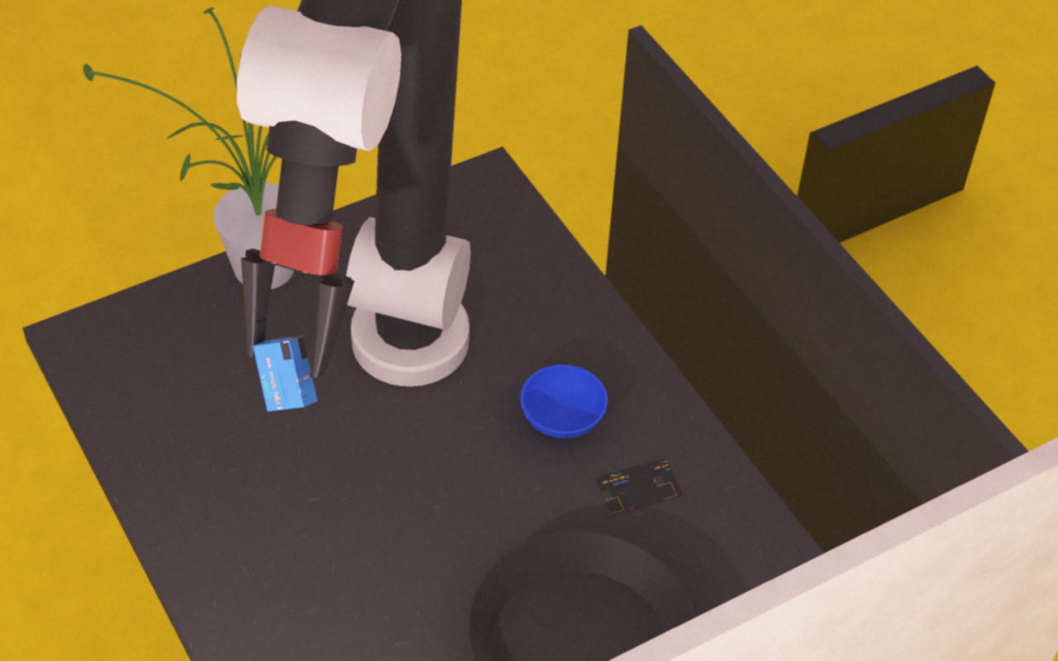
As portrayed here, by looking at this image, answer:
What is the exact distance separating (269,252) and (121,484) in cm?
50.0

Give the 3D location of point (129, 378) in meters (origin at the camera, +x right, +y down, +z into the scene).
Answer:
(-0.467, 0.057, 2.161)

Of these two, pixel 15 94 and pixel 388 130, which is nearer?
pixel 388 130

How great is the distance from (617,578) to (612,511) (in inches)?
3.63

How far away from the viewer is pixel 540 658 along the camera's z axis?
193.4 centimetres

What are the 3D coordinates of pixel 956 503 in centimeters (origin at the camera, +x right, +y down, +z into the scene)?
(31.4, 12.7, 135.7)

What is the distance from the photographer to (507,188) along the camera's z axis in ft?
7.81

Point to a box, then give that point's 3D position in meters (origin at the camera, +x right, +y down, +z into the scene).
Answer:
(285, 373), at (-0.226, 0.039, 1.713)

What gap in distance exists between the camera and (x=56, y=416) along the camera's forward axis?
3.05 meters

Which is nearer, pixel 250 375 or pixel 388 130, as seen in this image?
pixel 388 130

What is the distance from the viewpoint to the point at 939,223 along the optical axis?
3.39 meters

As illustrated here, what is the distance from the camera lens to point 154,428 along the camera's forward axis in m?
2.12

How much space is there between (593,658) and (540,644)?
5.6cm

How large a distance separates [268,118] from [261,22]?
3.29 inches

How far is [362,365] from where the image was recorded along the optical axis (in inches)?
85.63

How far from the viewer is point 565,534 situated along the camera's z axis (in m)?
1.99

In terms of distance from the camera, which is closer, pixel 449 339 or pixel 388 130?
pixel 388 130

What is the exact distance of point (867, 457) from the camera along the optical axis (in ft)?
7.45
